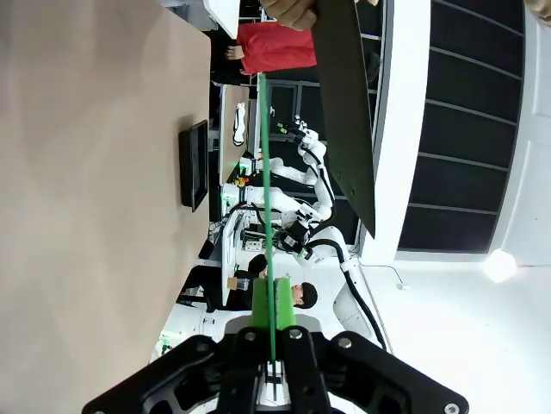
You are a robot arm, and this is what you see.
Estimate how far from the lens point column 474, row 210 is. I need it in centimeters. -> Maybe 490.4 centimeters.
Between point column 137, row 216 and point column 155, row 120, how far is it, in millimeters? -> Approximately 162 millimeters.
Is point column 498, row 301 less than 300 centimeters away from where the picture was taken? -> no
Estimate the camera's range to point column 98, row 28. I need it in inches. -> Its depth is about 10.3 inches.
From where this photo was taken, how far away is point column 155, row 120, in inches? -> The depth is 18.7 inches.
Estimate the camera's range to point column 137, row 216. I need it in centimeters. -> The camera is 44.1 centimeters from point column 137, row 216.
